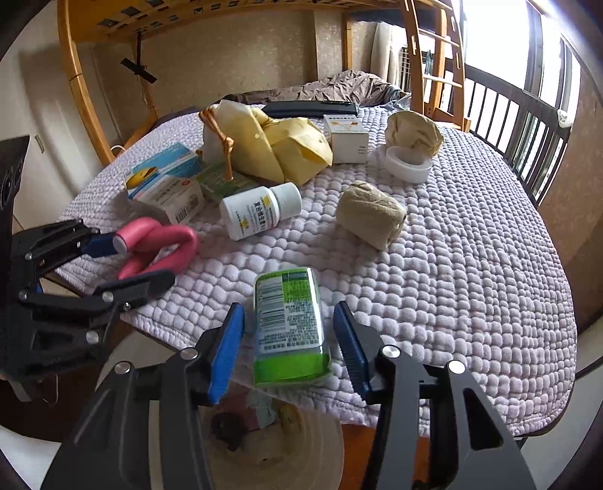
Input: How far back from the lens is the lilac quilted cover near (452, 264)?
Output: 13.6 cm
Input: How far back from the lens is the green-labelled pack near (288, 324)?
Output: 10.4 cm
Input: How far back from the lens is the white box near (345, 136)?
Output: 19.5 cm
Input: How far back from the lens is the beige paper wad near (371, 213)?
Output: 13.4 cm
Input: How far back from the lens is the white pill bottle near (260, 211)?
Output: 14.9 cm
